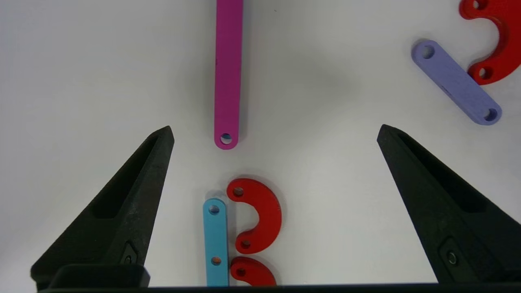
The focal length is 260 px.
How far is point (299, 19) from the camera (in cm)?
20.7
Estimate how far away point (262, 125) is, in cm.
22.4
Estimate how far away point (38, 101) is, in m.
0.235
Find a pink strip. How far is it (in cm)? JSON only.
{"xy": [228, 73], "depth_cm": 20.4}
